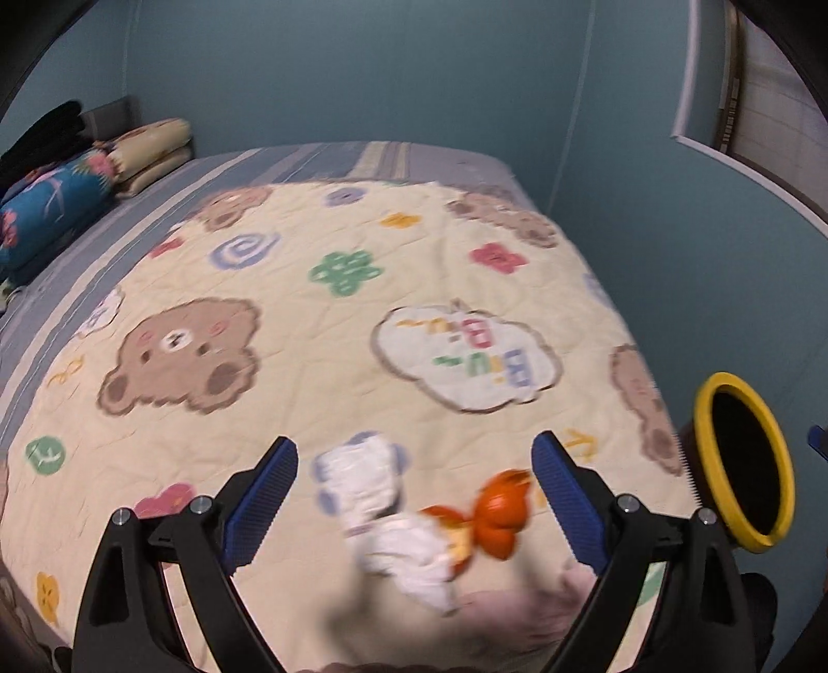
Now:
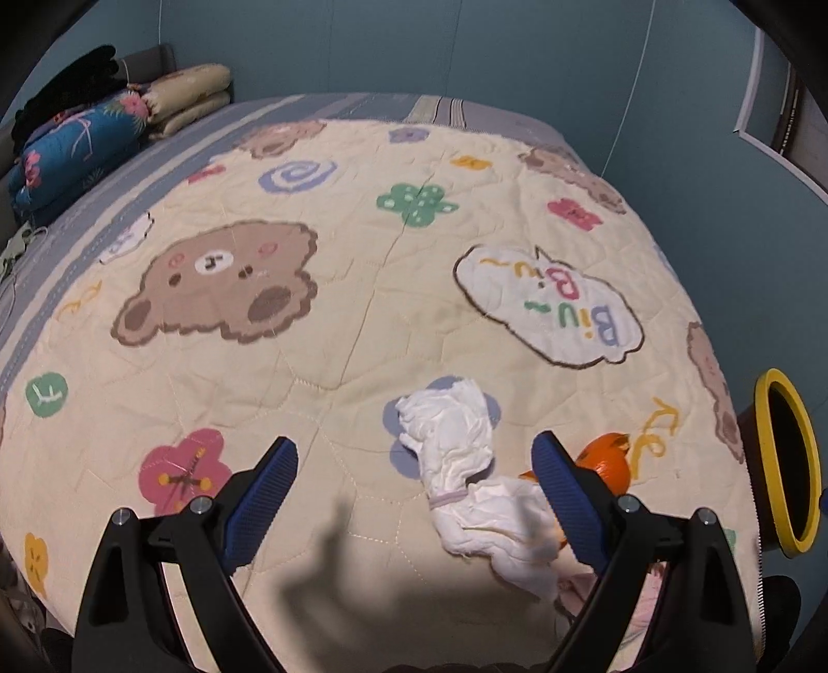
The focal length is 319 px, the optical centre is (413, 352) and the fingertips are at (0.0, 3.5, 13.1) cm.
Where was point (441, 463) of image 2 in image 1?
[353, 503]
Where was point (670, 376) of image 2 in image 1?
[588, 405]
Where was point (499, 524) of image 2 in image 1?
[395, 549]
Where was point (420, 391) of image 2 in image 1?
[339, 447]
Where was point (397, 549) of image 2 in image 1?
[324, 570]
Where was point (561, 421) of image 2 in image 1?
[467, 462]
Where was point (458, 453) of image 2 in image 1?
[366, 495]
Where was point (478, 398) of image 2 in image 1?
[383, 450]
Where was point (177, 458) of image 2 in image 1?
[160, 506]
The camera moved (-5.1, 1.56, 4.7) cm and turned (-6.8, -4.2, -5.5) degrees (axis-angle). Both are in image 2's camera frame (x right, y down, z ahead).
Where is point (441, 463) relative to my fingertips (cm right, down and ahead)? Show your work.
Match in image 1: (353, 503)
Lens distortion: too large to triangulate
Estimated depth ~ 16.3 cm
Right of the camera ~ 1.5 cm
Down from the camera ~ 5.9 cm
Offset = (right, down, depth) - fingertips = (1.5, 5.9, 16.3) - (0.0, 3.5, 13.1) = (1.5, 2.4, 3.2) cm
If I closed now, would that point be between the fingertips? no
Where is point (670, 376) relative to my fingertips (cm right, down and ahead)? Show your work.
Match in image 1: (588, 405)
Lens distortion: too large to triangulate
Estimated depth ~ 22.9 cm
Right of the camera ~ 24.4 cm
Down from the camera ~ 2.3 cm
Offset = (right, down, depth) - fingertips = (24.4, 2.3, 22.9) - (0.0, 3.5, 13.1) = (24.4, -1.2, 9.8) cm
If I closed now, would that point be between the fingertips? no
